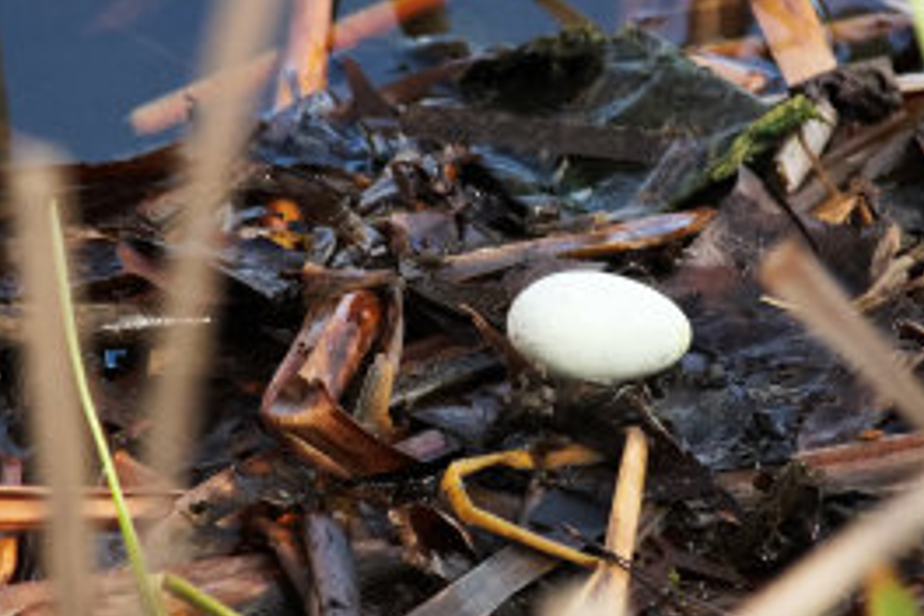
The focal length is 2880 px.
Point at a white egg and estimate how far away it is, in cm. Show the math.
Location: (596, 327)
Opposite edges: (509, 316), (691, 337)
Size in pixels = √((691 − 509)² + (337 − 316)²) = 183 px
Physical size ≈ 6.7 cm
Depth = focal length × physical size / size in pixels = 2880 × 6.7 / 183 = 105.4 cm
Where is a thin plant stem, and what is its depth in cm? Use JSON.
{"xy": [127, 530], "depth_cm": 80.4}
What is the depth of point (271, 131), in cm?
127.6
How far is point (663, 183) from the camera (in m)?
1.223
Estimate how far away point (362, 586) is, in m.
1.009
